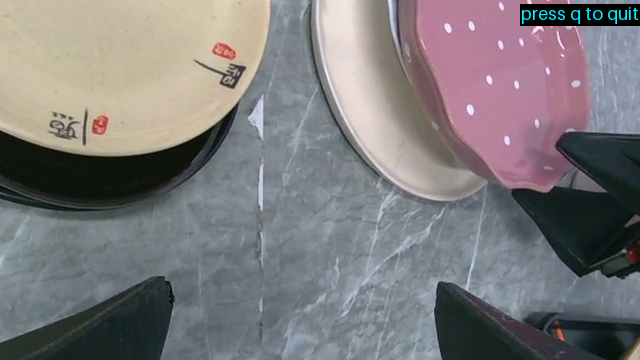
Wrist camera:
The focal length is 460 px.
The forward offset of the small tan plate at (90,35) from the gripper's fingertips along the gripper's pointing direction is 102 millimeters.
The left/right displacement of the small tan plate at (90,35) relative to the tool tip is 92 millimeters left.
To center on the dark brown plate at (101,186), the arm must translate left.
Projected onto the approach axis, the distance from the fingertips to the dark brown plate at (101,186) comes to 47 millimeters.
